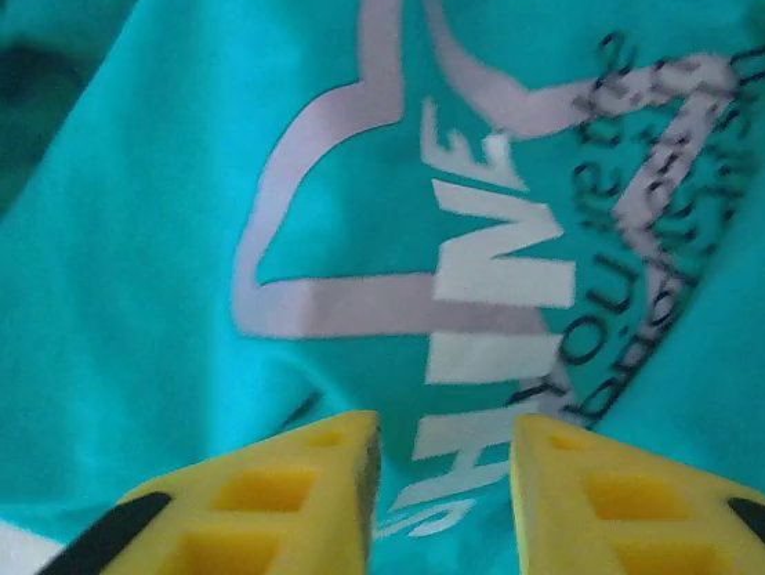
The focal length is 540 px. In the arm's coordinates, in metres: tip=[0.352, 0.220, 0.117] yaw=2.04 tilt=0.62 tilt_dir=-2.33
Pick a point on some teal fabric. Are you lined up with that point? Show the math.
Teal fabric: pixel (191, 184)
Where the gripper would land if it went straight down: (476, 407)
Gap right in the picture ≈ -0.065 m
Gap up in the picture ≈ 0.051 m
Picture right, in the arm's axes = (cos(yaw), sin(yaw)) = (cos(2.04), sin(2.04)) = (-0.452, 0.892)
Picture up, in the arm's axes = (-sin(yaw), cos(yaw)) = (-0.892, -0.452)
Move = gap right × picture right + gap up × picture up = -0.065 × (-0.452, 0.892) + 0.051 × (-0.892, -0.452) = (-0.016, -0.081) m
Goal = tip + move = (0.352, 0.220) + (-0.016, -0.081) = (0.336, 0.139) m
Distance to move = √((-0.016)² + (-0.081)²) = 0.083 m
Lined up (within 0.02 m)? 0.083 ≥ 0.02, so no
